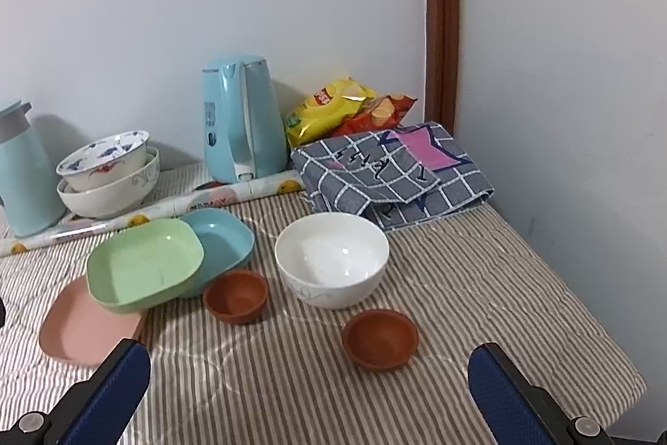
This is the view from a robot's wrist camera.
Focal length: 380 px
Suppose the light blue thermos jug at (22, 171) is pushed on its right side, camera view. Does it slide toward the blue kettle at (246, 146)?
No.
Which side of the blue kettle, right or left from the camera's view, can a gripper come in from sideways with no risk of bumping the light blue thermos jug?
Right.
